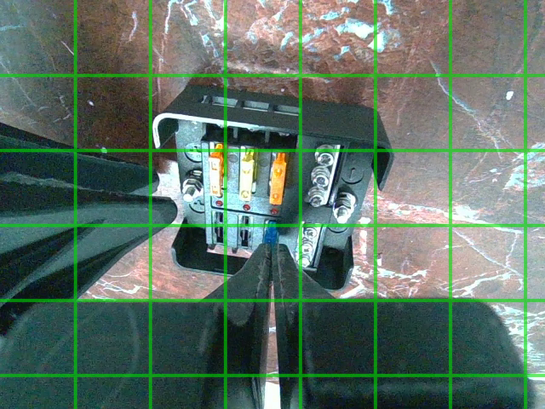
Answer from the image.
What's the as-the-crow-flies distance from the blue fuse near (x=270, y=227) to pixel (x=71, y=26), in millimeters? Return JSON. {"estimate_mm": 115}
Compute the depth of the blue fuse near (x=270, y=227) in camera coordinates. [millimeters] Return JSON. {"estimate_mm": 152}
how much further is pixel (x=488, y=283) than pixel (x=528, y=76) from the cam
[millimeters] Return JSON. {"estimate_mm": 71}
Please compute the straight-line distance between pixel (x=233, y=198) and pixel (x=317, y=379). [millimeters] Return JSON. {"estimate_mm": 120}
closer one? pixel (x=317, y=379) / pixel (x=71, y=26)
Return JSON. {"estimate": "pixel (x=317, y=379)"}
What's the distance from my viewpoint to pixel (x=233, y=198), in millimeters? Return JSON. {"estimate_mm": 147}
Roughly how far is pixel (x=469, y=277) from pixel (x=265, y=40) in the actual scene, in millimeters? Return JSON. {"estimate_mm": 172}
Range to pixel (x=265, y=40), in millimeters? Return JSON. {"estimate_mm": 128}
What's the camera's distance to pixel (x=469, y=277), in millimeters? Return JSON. {"estimate_mm": 195}
